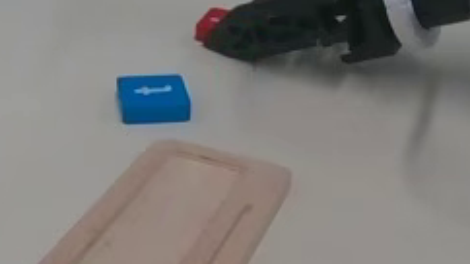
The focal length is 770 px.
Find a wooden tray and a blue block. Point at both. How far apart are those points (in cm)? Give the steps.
Wooden tray: pixel (173, 233), depth ≈ 27.5 cm
Blue block: pixel (156, 98), depth ≈ 34.5 cm
Gap across the image ≈ 6.3 cm
Depth gap = 34.5 − 27.5 = 7.0 cm
Distance = √(gap across the image² + depth gap²) = √(6.3² + 7.0²) = 9.4 cm
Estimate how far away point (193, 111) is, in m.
0.356
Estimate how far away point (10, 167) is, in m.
0.304
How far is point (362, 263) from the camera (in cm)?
27.6
